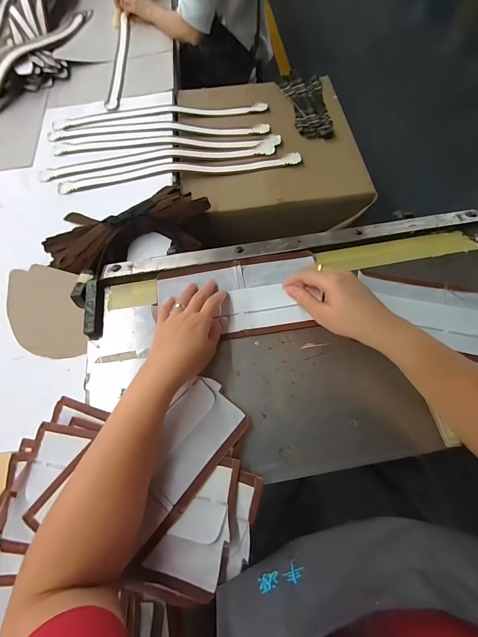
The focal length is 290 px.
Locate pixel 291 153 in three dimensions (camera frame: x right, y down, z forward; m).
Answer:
(0.127, -0.403, 0.712)

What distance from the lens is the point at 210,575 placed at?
284mm

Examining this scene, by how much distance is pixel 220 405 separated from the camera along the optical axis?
0.346 m

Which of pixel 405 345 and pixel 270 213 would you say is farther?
pixel 270 213

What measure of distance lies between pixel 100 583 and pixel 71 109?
3.347ft

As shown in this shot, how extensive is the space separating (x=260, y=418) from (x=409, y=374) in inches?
6.66

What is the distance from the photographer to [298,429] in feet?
1.117

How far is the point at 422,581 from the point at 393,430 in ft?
0.561

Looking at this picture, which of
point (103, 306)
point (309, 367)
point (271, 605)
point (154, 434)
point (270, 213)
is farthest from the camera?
point (270, 213)

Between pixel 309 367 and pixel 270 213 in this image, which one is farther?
pixel 270 213

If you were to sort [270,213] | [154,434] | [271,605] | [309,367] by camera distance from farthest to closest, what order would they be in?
[270,213], [309,367], [154,434], [271,605]

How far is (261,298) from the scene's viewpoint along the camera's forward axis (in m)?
0.411

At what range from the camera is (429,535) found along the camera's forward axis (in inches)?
9.24

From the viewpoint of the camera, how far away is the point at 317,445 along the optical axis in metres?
0.332

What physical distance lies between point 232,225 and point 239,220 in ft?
0.064

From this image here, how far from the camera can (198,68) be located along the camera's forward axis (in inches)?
42.94

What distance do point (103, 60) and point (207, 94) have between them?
14.56 inches

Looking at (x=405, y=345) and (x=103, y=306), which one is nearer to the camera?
(x=405, y=345)

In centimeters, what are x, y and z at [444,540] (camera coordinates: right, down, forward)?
(16.1, 17.3, 23.1)

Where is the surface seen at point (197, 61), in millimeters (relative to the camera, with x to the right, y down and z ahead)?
(-153, -950, 1075)

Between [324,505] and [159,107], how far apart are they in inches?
38.61

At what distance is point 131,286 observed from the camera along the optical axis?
0.424 metres

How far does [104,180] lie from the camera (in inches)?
27.41
